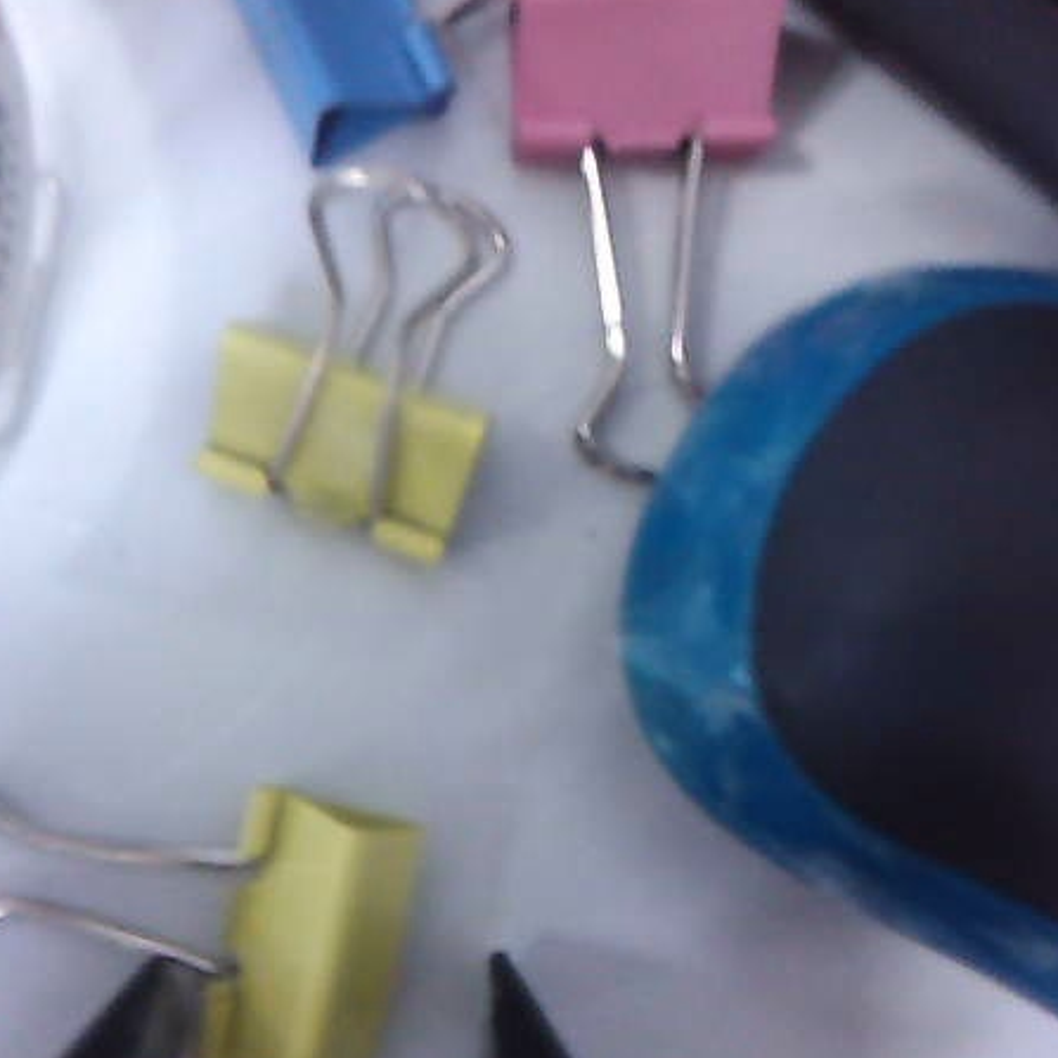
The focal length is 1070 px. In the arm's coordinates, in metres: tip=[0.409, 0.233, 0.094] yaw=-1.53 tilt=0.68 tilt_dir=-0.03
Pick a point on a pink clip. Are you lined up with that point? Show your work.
Pink clip: pixel (644, 69)
Spot straight below the gripper: (338, 971)
Offset right in the picture ≈ 0.027 m
Offset up in the picture ≈ 0.084 m
Picture right, in the arm's axes = (cos(yaw), sin(yaw)) = (cos(-1.53), sin(-1.53)) = (0.041, -0.999)
Picture up, in the arm's axes = (-sin(yaw), cos(yaw)) = (0.999, 0.041)
Move = offset right × picture right + offset up × picture up = 0.027 × (0.041, -0.999) + 0.084 × (0.999, 0.041) = (0.085, -0.024) m
Target = tip + move = (0.409, 0.233) + (0.085, -0.024) = (0.494, 0.209) m
Distance to move = √(0.085² + (-0.024)²) = 0.088 m
Lined up (within 0.02 m)? 0.088 ≥ 0.02, so no
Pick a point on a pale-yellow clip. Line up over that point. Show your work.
Pale-yellow clip: pixel (311, 947)
Spot straight below the gripper: (338, 971)
Offset right in the picture ≈ -0.002 m
Offset up in the picture ≈ 0.002 m
Picture right, in the arm's axes = (cos(yaw), sin(yaw)) = (cos(-1.53), sin(-1.53)) = (0.041, -0.999)
Picture up, in the arm's axes = (-sin(yaw), cos(yaw)) = (0.999, 0.041)
Move = offset right × picture right + offset up × picture up = -0.002 × (0.041, -0.999) + 0.002 × (0.999, 0.041) = (0.002, 0.002) m
Target = tip + move = (0.409, 0.233) + (0.002, 0.002) = (0.411, 0.235) m
Distance to move = √(0.002² + 0.002²) = 0.003 m
Lined up to begin with (within 0.02 m)? 0.003 < 0.02, so yes
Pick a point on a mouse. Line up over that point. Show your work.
Mouse: pixel (959, 630)
Spot straight below the gripper: (338, 971)
Offset right in the picture ≈ 0.044 m
Offset up in the picture ≈ 0.029 m
Picture right, in the arm's axes = (cos(yaw), sin(yaw)) = (cos(-1.53), sin(-1.53)) = (0.041, -0.999)
Picture up, in the arm's axes = (-sin(yaw), cos(yaw)) = (0.999, 0.041)
Move = offset right × picture right + offset up × picture up = 0.044 × (0.041, -0.999) + 0.029 × (0.999, 0.041) = (0.031, -0.043) m
Target = tip + move = (0.409, 0.233) + (0.031, -0.043) = (0.440, 0.190) m
Distance to move = √(0.031² + (-0.043)²) = 0.053 m
Lined up to begin with (within 0.02 m)? 0.053 ≥ 0.02, so no
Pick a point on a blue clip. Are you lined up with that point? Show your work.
Blue clip: pixel (358, 60)
Spot straight below the gripper: (338, 971)
Offset right in the picture ≈ 0.000 m
Offset up in the picture ≈ 0.084 m
Picture right, in the arm's axes = (cos(yaw), sin(yaw)) = (cos(-1.53), sin(-1.53)) = (0.041, -0.999)
Picture up, in the arm's axes = (-sin(yaw), cos(yaw)) = (0.999, 0.041)
Move = offset right × picture right + offset up × picture up = 0.000 × (0.041, -0.999) + 0.084 × (0.999, 0.041) = (0.084, 0.003) m
Target = tip + move = (0.409, 0.233) + (0.084, 0.003) = (0.493, 0.236) m
Distance to move = √(0.084² + 0.003²) = 0.084 m
Lined up (within 0.02 m)? 0.084 ≥ 0.02, so no
